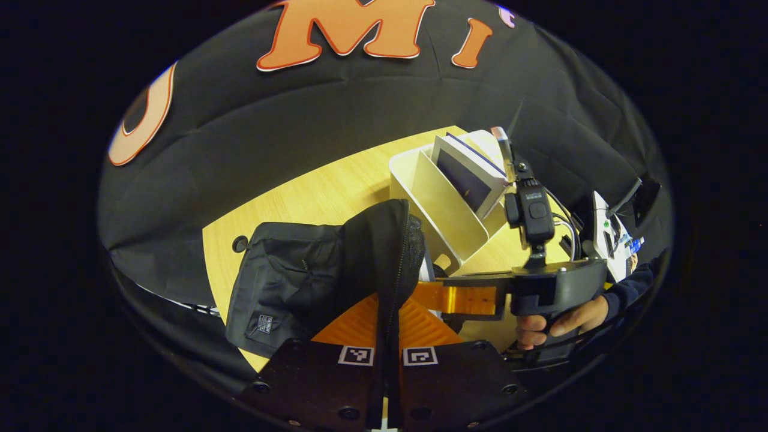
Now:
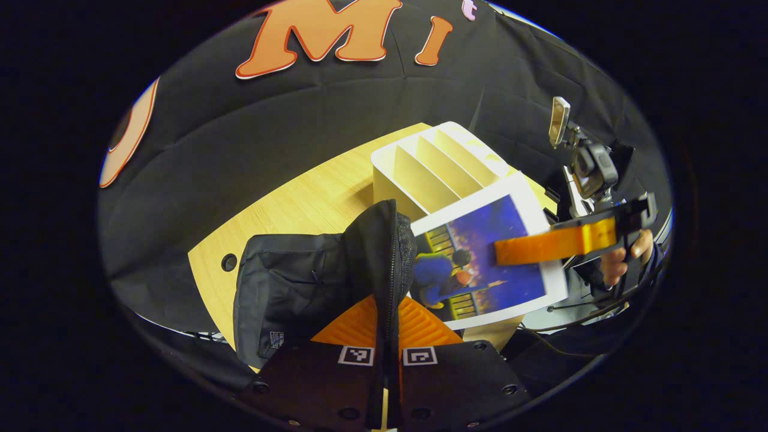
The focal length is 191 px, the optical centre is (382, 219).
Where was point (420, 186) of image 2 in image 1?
[438, 196]
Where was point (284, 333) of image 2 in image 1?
[273, 318]
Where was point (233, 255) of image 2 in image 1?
[244, 238]
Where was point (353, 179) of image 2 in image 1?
[374, 177]
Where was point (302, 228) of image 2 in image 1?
[314, 220]
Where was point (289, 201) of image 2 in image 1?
[307, 192]
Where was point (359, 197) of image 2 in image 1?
[375, 196]
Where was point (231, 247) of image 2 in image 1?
[245, 229]
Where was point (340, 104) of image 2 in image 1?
[368, 100]
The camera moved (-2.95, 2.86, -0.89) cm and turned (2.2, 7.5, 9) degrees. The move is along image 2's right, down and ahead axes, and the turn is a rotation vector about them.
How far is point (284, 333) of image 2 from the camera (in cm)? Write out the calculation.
Match in image 1: (273, 318)
Lens distortion: too large to triangulate
Depth ≈ 23.3 cm
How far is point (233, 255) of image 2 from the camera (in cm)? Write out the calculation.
Match in image 1: (244, 238)
Lens distortion: too large to triangulate
Depth ≈ 39.9 cm
